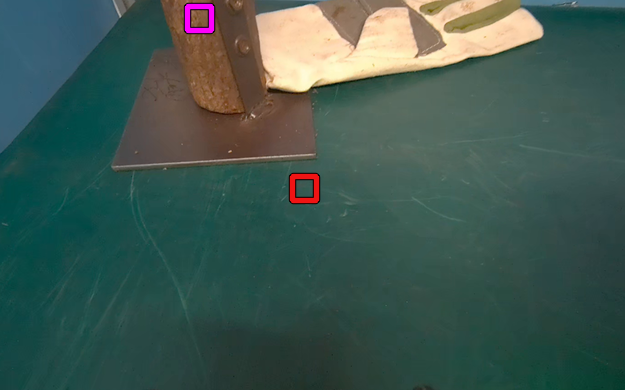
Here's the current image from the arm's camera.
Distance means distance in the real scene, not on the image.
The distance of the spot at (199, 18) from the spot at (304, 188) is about 111 mm.
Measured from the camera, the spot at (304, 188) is 189 mm away.
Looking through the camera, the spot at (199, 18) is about 176 mm away.
